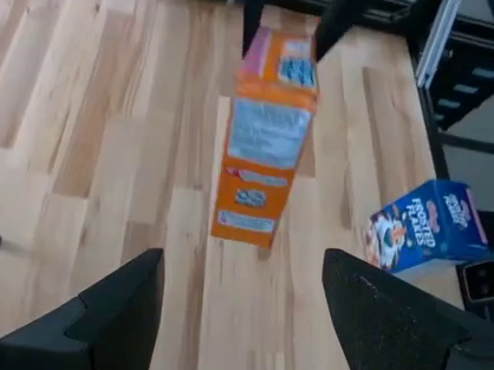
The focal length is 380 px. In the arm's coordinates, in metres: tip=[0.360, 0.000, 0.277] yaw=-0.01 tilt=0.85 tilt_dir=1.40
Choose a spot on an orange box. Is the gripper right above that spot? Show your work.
Orange box: at (273, 110)
Going straight down, the gripper lands at: (168, 362)
Error right in the picture: about 0.023 m
Error up in the picture: about 0.086 m
Picture right, in the arm's axes = (cos(yaw), sin(yaw)) = (cos(-0.01), sin(-0.01)) = (1.000, -0.010)
Picture up, in the arm's axes = (-sin(yaw), cos(yaw)) = (0.010, 1.000)
Move = error right * picture right + error up * picture up = 0.023 * (1.000, -0.010) + 0.086 * (0.010, 1.000) = (0.024, 0.086) m
Target = tip + move = (0.360, 0.000) + (0.024, 0.086) = (0.384, 0.086) m
Length of the move = sqrt(0.024^2 + 0.086^2) = 0.089 m
Lined up (within 0.02 m)? 0.089 >= 0.02, so no
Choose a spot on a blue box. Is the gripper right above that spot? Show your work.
Blue box: at (422, 233)
Going straight down, the gripper lands at: (168, 362)
Error right in the picture: about 0.232 m
Error up in the picture: about 0.111 m
Picture right, in the arm's axes = (cos(yaw), sin(yaw)) = (cos(-0.01), sin(-0.01)) = (1.000, -0.010)
Picture up, in the arm's axes = (-sin(yaw), cos(yaw)) = (0.010, 1.000)
Move = error right * picture right + error up * picture up = 0.232 * (1.000, -0.010) + 0.111 * (0.010, 1.000) = (0.233, 0.109) m
Target = tip + move = (0.360, 0.000) + (0.233, 0.109) = (0.593, 0.109) m
Length of the move = sqrt(0.233^2 + 0.109^2) = 0.257 m
Lined up (within 0.02 m)? 0.257 >= 0.02, so no
